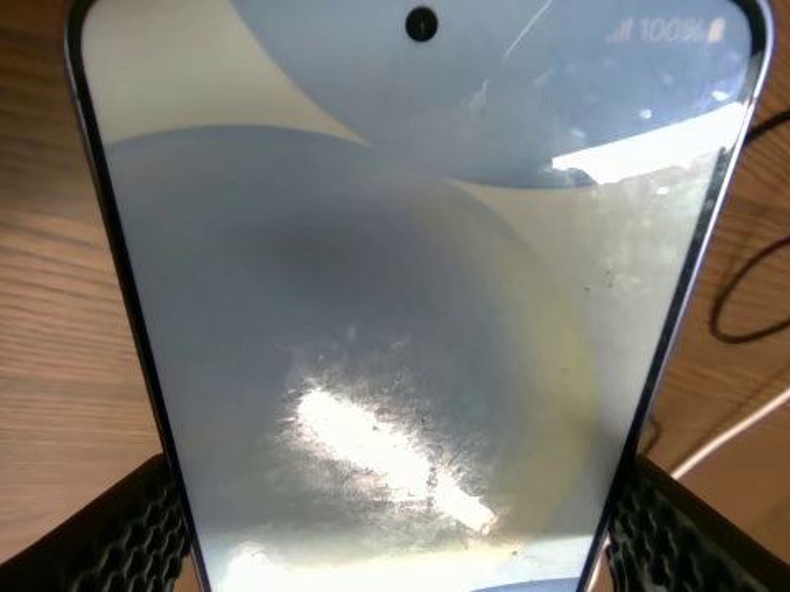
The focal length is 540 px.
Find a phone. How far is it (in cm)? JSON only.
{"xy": [410, 180], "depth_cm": 6.1}
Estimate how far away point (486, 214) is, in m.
0.063
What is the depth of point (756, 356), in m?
0.437
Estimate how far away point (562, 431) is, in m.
0.081
